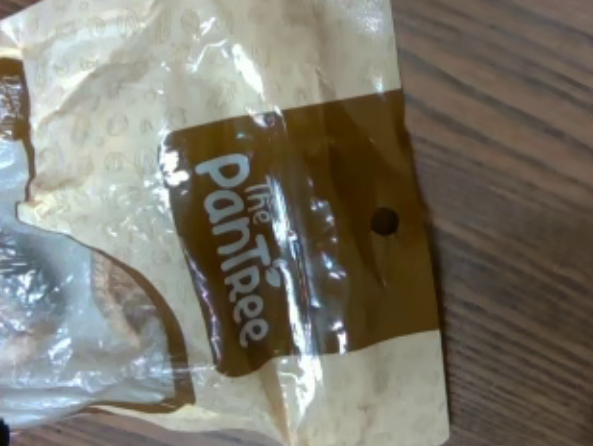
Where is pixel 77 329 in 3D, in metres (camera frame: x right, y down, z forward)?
(-0.065, 0.032, 0.185)

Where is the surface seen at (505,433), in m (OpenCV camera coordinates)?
(0.065, 0.065, 0.192)

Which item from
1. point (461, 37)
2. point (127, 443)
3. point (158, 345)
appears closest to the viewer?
point (461, 37)

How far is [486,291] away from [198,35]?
0.105m

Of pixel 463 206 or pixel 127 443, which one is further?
pixel 127 443

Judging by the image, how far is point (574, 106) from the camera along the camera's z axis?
15.6cm

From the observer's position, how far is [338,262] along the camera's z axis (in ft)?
0.547

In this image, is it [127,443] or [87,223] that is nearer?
[87,223]

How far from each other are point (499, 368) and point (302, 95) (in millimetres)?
100

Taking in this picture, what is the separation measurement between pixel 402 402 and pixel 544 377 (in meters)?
0.043

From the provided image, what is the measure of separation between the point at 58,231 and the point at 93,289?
19mm

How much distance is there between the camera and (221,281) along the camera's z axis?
0.545ft

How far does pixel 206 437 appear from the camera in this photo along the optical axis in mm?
218

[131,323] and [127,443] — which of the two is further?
[127,443]

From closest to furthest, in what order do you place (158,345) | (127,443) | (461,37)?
(461,37), (158,345), (127,443)

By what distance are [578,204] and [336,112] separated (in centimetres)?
6.9

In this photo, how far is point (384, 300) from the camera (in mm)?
173

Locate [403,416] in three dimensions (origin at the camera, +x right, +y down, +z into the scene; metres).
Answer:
(0.033, 0.059, 0.189)

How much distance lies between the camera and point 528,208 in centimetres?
16.7

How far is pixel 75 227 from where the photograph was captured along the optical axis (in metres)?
0.172

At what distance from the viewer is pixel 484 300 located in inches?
7.04

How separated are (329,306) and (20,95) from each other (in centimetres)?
10.3

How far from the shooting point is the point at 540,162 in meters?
0.163
